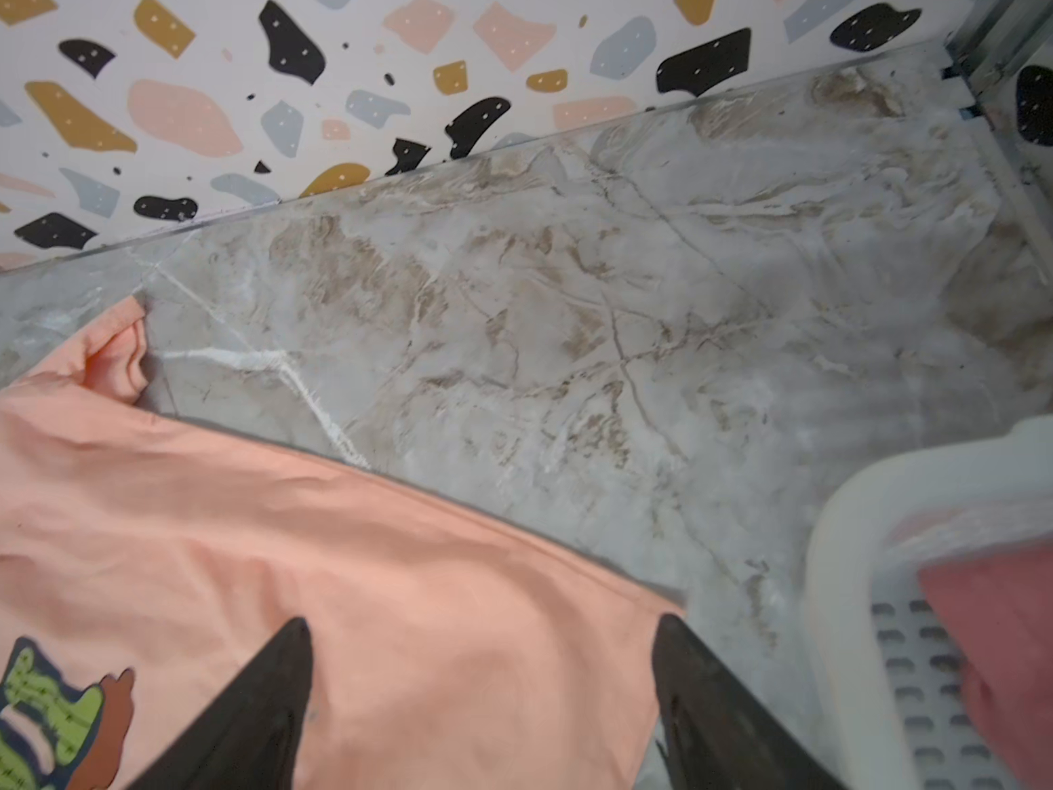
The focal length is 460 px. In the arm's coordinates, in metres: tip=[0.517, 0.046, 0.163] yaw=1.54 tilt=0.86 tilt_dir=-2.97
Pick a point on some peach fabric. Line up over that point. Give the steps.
Peach fabric: at (128, 537)
Where the gripper would land: (541, 597)
Error right in the picture: about -0.247 m
Error up in the picture: about 0.029 m
Picture right, in the arm's axes = (cos(yaw), sin(yaw)) = (cos(1.54), sin(1.54)) = (0.031, 1.000)
Picture up, in the arm's axes = (-sin(yaw), cos(yaw)) = (-1.000, 0.031)
Move = error right * picture right + error up * picture up = -0.247 * (0.031, 1.000) + 0.029 * (-1.000, 0.031) = (-0.037, -0.246) m
New position = tip + move = (0.517, 0.046) + (-0.037, -0.246) = (0.480, -0.200) m
Length of the move = sqrt((-0.037)^2 + (-0.246)^2) = 0.249 m
Already lined up (within 0.02 m)? 0.249 >= 0.02, so no
